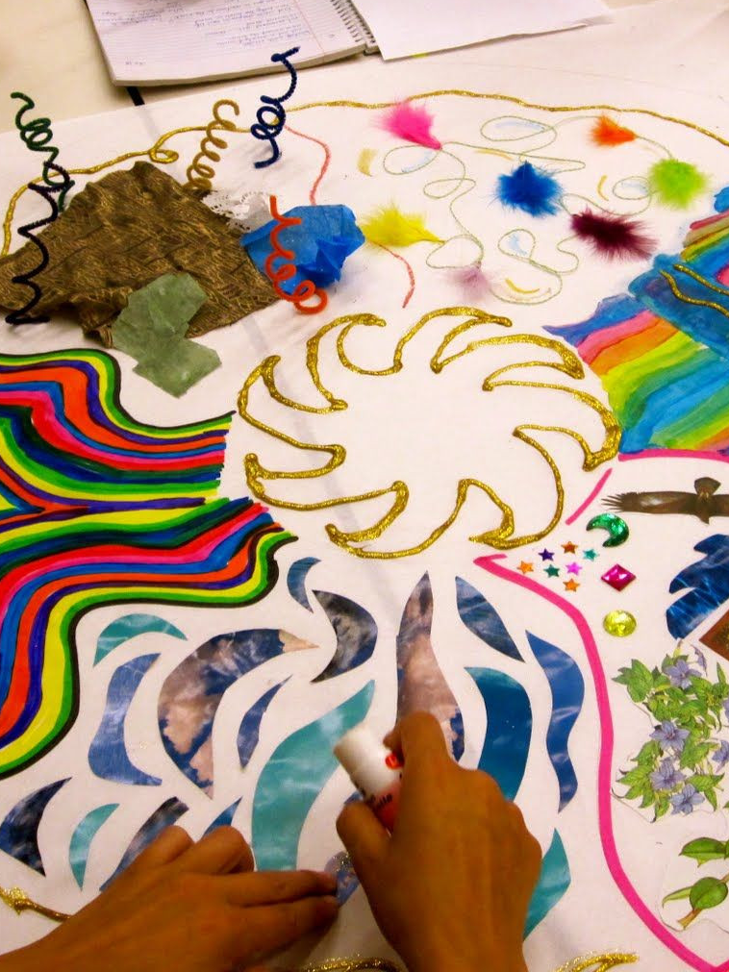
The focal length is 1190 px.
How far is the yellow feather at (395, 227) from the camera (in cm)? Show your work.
Opposite edges: (360, 225), (440, 241)
Actual size ~ 7.5 cm
Size in the image = sqrt((440 - 360)**2 + (241 - 225)**2) = 82 px
Distance from the camera = focal length * actual size / size in the image = 1190 * 7.5 / 82 = 108.8 cm
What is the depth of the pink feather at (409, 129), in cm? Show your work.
Opposite edges: (383, 124), (441, 143)
Actual size ~ 6.2 cm
Size in the image = sqrt((441 - 383)**2 + (143 - 124)**2) = 61 px
Distance from the camera = focal length * actual size / size in the image = 1190 * 6.2 / 61 = 121.0 cm
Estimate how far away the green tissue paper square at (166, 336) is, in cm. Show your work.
Opposite edges: (133, 292), (201, 379)
Actual size ~ 9.3 cm
Size in the image = sqrt((201 - 133)**2 + (379 - 292)**2) = 110 px
Distance from the camera = focal length * actual size / size in the image = 1190 * 9.3 / 110 = 100.6 cm
